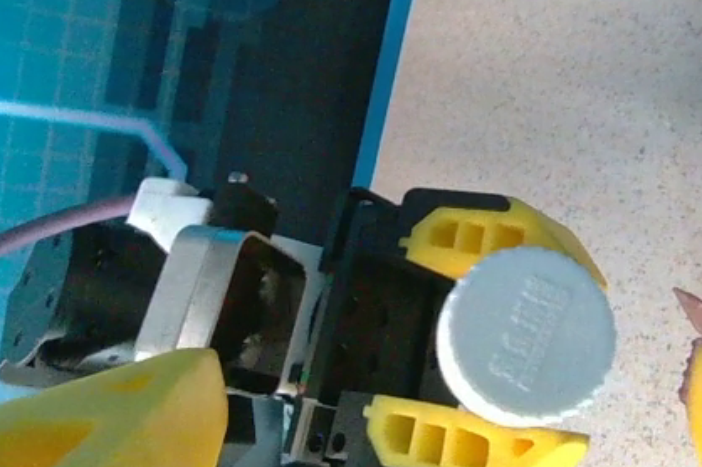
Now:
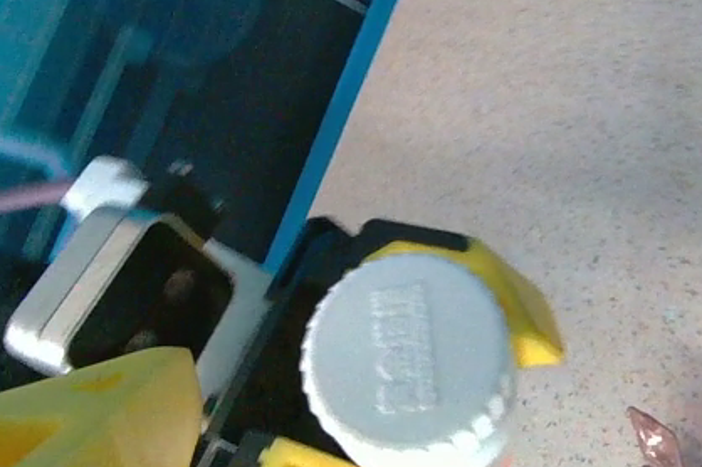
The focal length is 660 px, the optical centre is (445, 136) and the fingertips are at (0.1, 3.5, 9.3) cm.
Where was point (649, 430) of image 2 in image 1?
[694, 309]
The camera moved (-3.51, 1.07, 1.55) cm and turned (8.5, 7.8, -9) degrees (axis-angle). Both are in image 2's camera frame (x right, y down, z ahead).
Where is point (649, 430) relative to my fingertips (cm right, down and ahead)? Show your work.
In image 1: (694, 309)
Lens distortion: small
With the camera's turn undone = (694, 309) rotated by (-8.5, -7.8, 9) degrees = (569, 441)
Parallax in x = 569 - 649 = -80 px
Pixels from centre = 569 - 445 = 124 px
Depth = (focal length × move right - pixels from centre × move ahead) / parallax = (660 × (-3.51) - 124 × 1.55) / (-80) = (-2316.6 - 192.2) / (-80) = -2508.8 / (-80) = 31.4 cm
Right of the camera ≈ 9.8 cm
Down from the camera ≈ 14.2 cm
From the fingertips = (right, down, depth) - fingertips = (9.8, 14.2, 31.4) - (0.1, 3.5, 9.3) = (9.7, 10.7, 22.1) cm
Between the fingers? no
